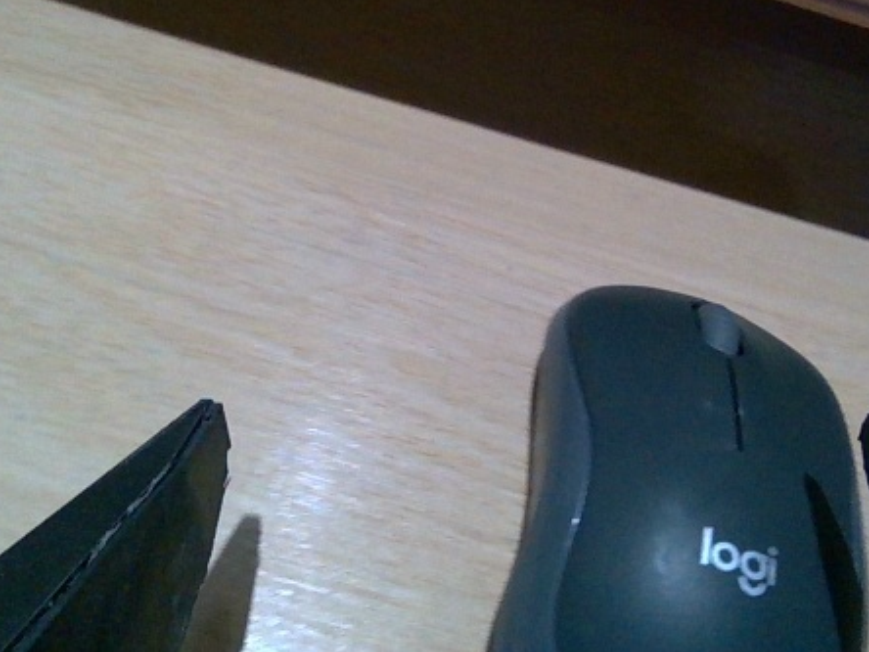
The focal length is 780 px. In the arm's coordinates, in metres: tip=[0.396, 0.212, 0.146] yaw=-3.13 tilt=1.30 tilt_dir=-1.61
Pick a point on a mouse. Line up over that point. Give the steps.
Mouse: pixel (687, 541)
Going straight down, the gripper lands at: (471, 569)
Error right in the image ≈ 0.024 m
Error up in the image ≈ -0.008 m, ignoring height (the point only appears above the landing spot because of the viewpoint)
Image right, in the arm's axes = (cos(yaw), sin(yaw)) = (cos(-3.13), sin(-3.13)) = (-1.000, -0.012)
Image up, in the arm's axes = (-sin(yaw), cos(yaw)) = (0.012, -1.000)
Move = error right * image right + error up * image up = 0.024 * (-1.000, -0.012) + (-0.008) * (0.012, -1.000) = (-0.024, 0.008) m
Goal = tip + move = (0.396, 0.212) + (-0.024, 0.008) = (0.372, 0.220) m
Distance to move = sqrt((-0.024)^2 + 0.008^2) = 0.025 m
Lined up before moving (within 0.02 m)? 0.025 >= 0.02, so no
